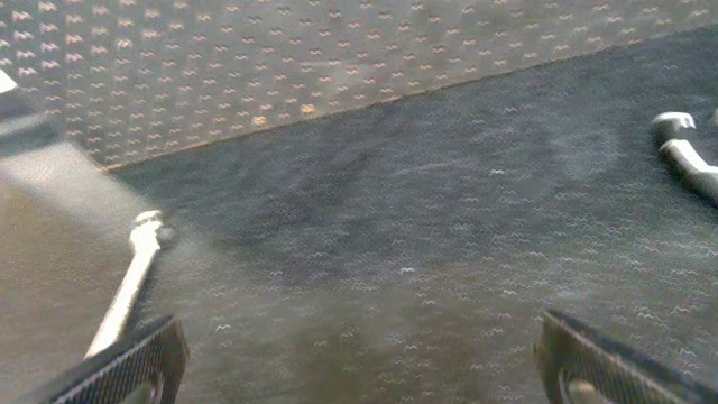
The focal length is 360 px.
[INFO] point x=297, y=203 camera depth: 30.5 cm
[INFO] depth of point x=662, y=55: 29.0 cm
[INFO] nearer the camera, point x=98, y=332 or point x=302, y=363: point x=302, y=363
